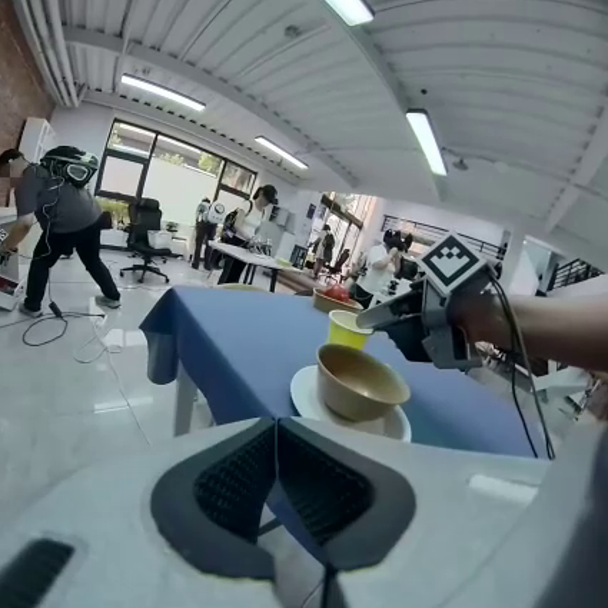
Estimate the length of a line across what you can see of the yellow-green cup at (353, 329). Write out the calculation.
True span ~ 6.7 cm
Edge pixels: (329, 326), (371, 332)
Apparent span = sqrt((371 - 329)**2 + (332 - 326)**2) = 42 px
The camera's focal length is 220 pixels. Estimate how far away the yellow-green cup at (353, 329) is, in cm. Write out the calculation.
Distance from the camera = focal length * true span / apparent span = 220 * 6.7 / 42 = 35.1 cm
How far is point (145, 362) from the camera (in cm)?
129.7
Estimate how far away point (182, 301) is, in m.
0.406
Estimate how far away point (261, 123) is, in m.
3.044
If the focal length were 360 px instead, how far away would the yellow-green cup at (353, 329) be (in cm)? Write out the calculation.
Distance from the camera = focal length * true span / apparent span = 360 * 6.7 / 42 = 57.4 cm
